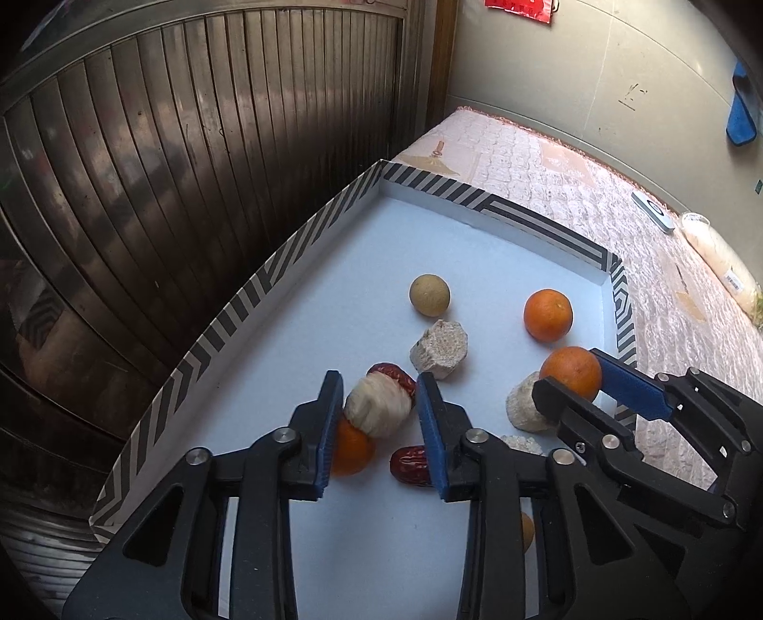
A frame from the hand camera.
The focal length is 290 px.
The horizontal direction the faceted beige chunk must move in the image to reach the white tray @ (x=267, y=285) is left.
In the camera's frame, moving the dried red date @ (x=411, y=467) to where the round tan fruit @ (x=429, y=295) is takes 0.015 metres to the right, 0.076 metres up and 0.051 metres forward.
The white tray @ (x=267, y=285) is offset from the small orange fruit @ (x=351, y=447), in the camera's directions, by 0.052 metres to the left, 0.070 metres up and 0.048 metres forward.
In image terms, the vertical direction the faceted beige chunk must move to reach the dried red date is down.
